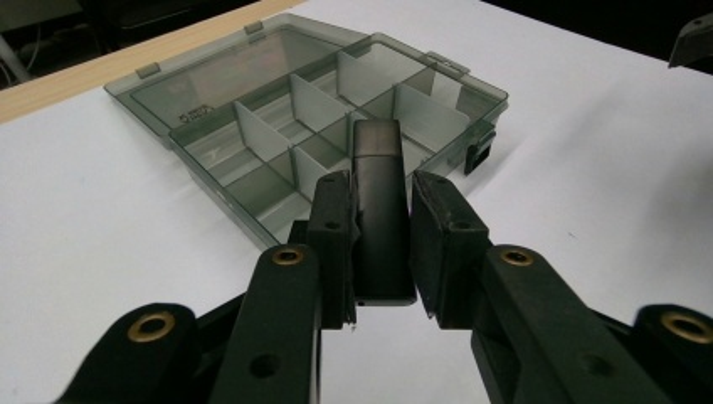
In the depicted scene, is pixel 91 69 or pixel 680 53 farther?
pixel 91 69

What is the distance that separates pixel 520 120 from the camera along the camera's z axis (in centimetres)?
30.8

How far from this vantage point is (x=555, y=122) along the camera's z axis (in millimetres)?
308

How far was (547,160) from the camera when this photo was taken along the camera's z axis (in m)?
0.276

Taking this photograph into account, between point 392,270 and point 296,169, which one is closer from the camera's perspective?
point 392,270

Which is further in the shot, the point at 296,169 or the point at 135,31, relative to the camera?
the point at 135,31

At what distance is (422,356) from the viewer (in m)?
0.183

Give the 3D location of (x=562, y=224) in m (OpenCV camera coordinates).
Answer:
(0.135, 0.015, 0.238)

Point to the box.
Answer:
[278, 127]

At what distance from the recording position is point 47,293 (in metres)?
0.200

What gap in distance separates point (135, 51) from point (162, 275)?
0.319 meters

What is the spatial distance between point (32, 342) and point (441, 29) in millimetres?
435

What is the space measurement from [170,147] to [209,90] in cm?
10.3

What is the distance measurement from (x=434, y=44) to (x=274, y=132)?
0.244 meters

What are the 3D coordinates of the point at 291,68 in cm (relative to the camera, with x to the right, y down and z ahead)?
(-6.0, -12.4, 33.8)

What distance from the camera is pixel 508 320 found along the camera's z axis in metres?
0.062

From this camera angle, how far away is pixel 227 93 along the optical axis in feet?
1.026

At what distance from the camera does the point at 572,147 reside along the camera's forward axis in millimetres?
287

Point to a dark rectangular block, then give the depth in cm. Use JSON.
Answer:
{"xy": [379, 155], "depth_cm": 10.3}
